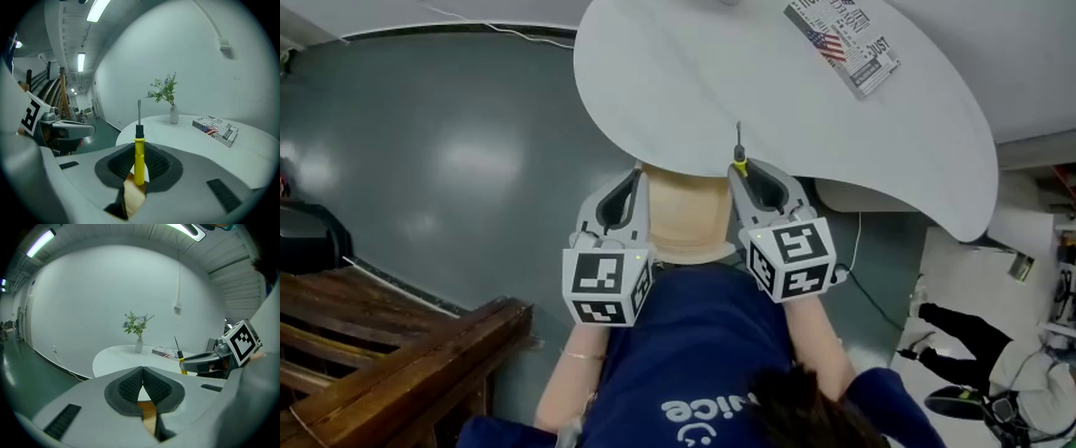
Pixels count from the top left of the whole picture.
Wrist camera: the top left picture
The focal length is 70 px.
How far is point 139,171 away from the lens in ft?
0.312

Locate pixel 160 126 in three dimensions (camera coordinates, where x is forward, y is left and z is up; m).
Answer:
(0.422, -0.133, -0.103)

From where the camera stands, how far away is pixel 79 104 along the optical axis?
3.232 m

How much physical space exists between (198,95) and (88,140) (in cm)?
242.9

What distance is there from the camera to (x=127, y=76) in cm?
97.8

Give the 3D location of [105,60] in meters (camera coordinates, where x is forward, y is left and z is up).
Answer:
(1.369, 0.893, 1.345)

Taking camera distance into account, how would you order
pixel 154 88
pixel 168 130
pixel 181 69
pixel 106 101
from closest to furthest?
pixel 168 130 → pixel 181 69 → pixel 154 88 → pixel 106 101

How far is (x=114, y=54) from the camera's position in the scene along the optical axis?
106.9cm

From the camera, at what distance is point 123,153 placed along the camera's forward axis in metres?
0.077

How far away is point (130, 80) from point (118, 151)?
1023mm

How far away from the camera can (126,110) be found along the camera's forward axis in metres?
1.246

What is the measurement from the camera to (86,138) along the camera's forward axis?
5.260ft

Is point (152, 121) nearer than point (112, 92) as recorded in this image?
Yes

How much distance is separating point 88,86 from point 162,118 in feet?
15.537

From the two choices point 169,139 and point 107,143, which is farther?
point 107,143

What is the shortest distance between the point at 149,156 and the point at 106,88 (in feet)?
6.639

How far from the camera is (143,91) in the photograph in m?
0.837
